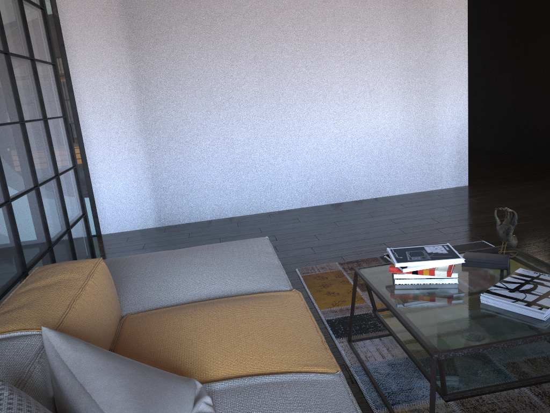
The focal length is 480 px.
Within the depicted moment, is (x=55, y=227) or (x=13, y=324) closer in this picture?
(x=13, y=324)

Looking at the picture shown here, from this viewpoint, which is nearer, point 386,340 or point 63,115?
point 386,340

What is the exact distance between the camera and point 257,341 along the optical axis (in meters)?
1.61

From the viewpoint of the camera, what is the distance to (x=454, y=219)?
4108mm

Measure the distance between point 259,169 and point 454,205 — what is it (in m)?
1.94

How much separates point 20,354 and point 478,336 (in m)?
1.32

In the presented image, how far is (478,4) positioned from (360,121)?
12.5 ft

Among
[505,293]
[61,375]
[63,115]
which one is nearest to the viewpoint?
[61,375]

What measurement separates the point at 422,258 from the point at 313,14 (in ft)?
11.2

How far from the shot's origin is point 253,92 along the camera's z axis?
15.4 feet

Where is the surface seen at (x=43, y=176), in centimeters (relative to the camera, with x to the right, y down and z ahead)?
(-143, -20, 293)

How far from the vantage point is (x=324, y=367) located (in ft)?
4.88

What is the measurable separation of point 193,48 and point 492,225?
3105 mm

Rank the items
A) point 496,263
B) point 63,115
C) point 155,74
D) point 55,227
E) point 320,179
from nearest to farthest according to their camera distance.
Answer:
point 496,263 < point 55,227 < point 63,115 < point 155,74 < point 320,179

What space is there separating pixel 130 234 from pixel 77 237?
4.06 feet

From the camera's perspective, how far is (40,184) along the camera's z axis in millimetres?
2840

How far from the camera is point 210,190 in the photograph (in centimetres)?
486

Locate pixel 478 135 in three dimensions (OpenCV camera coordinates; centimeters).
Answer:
(326, -119, 763)

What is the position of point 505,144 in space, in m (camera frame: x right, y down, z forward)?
(3.37, -0.94, 6.96)

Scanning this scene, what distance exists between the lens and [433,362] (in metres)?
1.43

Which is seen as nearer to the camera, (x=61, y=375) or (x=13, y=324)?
(x=61, y=375)

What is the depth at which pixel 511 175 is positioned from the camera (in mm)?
5543

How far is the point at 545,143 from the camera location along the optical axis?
6.14 metres
